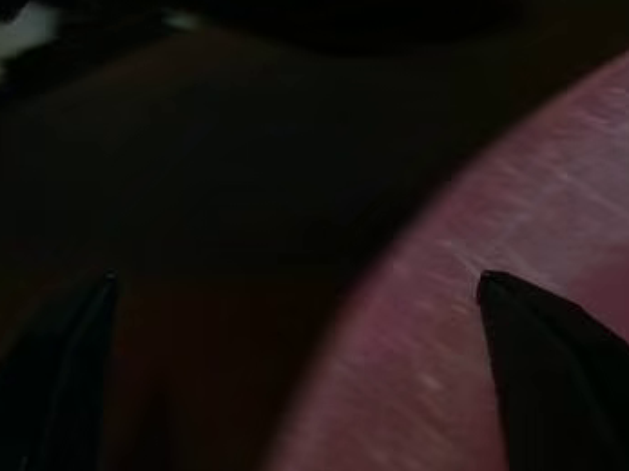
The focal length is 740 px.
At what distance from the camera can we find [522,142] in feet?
0.406

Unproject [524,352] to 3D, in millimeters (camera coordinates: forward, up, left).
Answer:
(94, -14, -25)

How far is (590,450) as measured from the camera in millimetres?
78

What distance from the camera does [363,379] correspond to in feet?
0.248

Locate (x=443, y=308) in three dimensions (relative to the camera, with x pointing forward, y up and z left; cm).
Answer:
(10.4, -1.0, -1.7)

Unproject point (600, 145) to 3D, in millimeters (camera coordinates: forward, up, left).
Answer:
(128, 15, -47)

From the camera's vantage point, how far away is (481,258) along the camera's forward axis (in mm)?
120

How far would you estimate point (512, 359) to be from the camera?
0.097m

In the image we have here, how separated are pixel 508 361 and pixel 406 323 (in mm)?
34

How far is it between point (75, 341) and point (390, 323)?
0.034m

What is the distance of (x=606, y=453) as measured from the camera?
0.247ft

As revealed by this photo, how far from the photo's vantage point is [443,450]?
0.345ft

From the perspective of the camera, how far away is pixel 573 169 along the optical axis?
0.413 ft

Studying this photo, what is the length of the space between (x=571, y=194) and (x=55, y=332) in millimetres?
85

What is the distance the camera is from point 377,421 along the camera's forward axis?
0.107 m

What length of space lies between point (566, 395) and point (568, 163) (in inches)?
2.04

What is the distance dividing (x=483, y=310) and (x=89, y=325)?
55 millimetres
